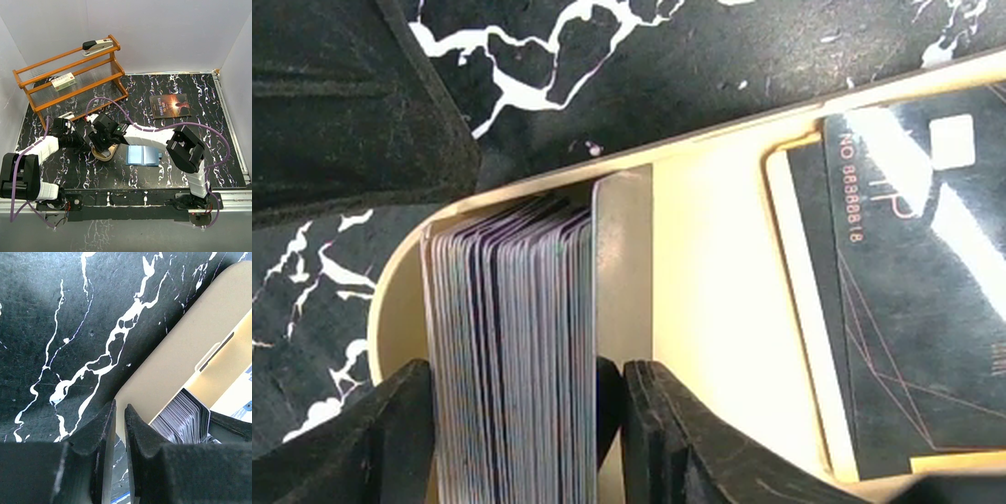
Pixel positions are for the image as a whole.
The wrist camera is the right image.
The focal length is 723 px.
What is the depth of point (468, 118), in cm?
18.9
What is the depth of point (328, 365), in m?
0.218
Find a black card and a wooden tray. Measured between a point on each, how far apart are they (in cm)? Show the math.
Black card: pixel (961, 266), depth ~ 16.2 cm
Wooden tray: pixel (714, 321), depth ~ 18.2 cm
Gap in the image plane ~ 5.4 cm
Depth gap = 18.2 - 16.2 = 2.0 cm
Straight-line distance = sqrt(gap in the image plane**2 + depth gap**2) = sqrt(5.4**2 + 2.0**2) = 5.8 cm
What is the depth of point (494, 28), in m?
0.181
